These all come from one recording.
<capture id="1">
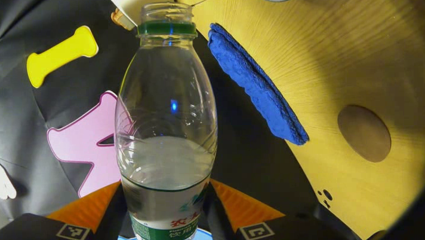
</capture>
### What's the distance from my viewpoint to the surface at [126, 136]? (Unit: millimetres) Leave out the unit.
94

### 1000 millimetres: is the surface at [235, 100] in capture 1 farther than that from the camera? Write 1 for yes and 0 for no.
0

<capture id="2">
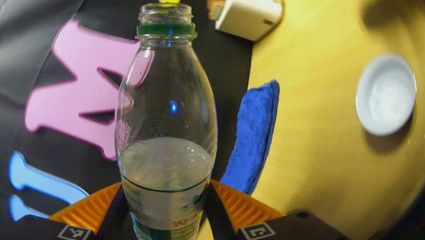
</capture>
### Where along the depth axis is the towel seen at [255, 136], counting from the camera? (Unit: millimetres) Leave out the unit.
473

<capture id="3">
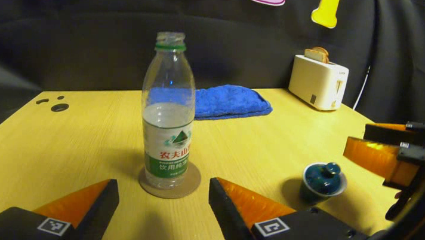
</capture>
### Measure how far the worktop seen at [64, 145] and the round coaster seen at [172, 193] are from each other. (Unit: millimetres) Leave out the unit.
234

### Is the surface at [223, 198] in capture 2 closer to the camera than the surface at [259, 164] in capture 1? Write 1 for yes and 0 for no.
1

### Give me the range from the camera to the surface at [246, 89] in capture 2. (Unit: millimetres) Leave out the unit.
584

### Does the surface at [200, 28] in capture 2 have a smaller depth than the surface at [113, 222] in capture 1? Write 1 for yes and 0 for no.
0

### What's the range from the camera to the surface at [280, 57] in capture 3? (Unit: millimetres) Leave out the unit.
618

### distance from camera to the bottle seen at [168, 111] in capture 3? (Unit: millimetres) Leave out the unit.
185

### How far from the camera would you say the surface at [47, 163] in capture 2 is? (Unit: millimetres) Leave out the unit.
351

